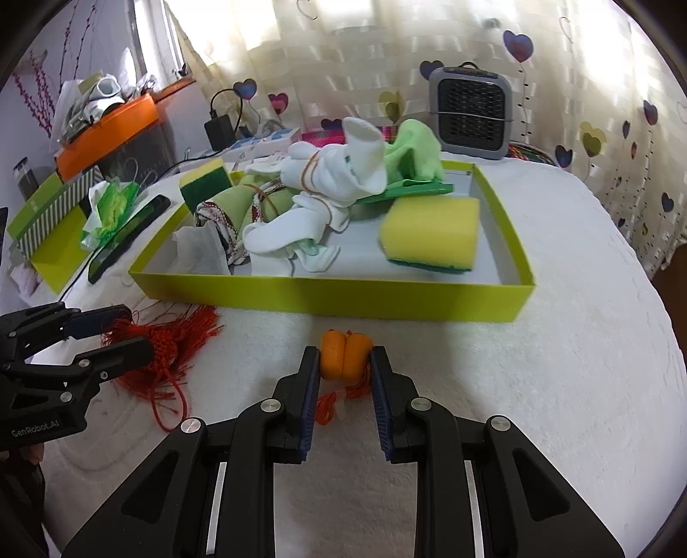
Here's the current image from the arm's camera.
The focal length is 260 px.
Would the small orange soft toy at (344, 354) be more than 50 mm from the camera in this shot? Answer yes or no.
Yes.
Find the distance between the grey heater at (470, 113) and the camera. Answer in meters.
0.264 m.
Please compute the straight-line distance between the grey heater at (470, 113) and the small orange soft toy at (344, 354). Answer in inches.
13.6 in.
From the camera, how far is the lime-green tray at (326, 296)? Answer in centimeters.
13.7 cm.
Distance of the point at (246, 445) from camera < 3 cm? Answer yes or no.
No.
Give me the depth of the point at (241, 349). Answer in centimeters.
14.9 cm.
